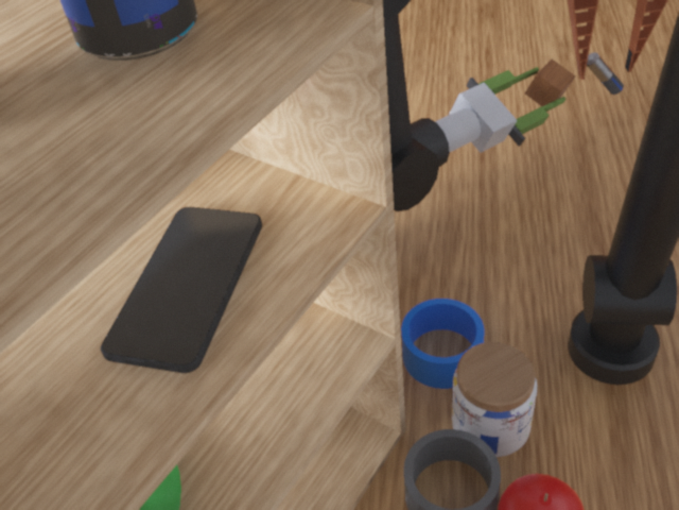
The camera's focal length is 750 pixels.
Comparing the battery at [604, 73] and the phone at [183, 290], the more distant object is the battery.
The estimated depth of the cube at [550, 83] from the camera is 0.998 m.
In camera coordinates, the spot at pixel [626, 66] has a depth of 0.914 m.
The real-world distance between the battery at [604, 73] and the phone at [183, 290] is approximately 0.628 m.
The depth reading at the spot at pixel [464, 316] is 0.865 m.
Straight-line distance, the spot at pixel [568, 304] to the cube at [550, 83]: 0.301 m.
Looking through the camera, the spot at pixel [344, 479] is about 0.768 m away.
